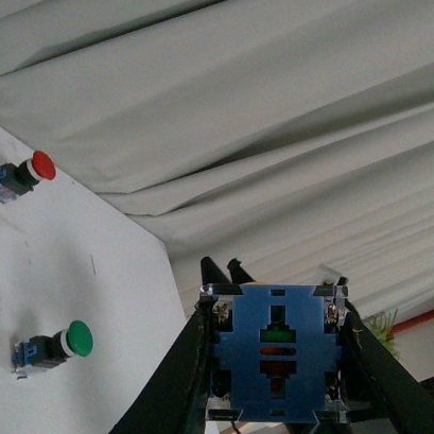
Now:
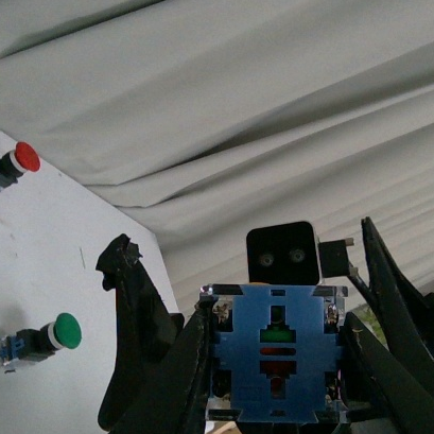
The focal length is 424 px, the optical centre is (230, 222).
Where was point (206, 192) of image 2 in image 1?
[215, 202]
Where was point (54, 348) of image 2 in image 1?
[66, 355]
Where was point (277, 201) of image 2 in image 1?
[285, 212]
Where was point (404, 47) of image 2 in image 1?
[415, 62]
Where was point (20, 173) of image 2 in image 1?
[36, 181]
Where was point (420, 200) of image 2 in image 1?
[428, 212]
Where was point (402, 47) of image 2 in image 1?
[413, 62]
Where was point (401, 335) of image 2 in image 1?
moved
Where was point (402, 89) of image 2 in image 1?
[412, 103]
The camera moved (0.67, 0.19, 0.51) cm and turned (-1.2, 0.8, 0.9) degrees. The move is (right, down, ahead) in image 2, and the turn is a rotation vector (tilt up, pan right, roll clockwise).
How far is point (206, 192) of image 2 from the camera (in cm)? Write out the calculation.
In image 1: (215, 202)
Lens distortion: small
Without the rotation = (215, 202) rotated by (1.2, -0.8, -0.9) degrees = (209, 193)
Shift in x = 209 - 206 = 3 px, too small to triangulate
Depth ≈ 86.9 cm
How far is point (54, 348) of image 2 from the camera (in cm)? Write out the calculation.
In image 1: (66, 355)
Lens distortion: small
Without the rotation = (66, 355) rotated by (1.2, -0.8, -0.9) degrees = (62, 349)
Shift in x = 62 - 54 = 8 px, too small to triangulate
Depth ≈ 41.4 cm
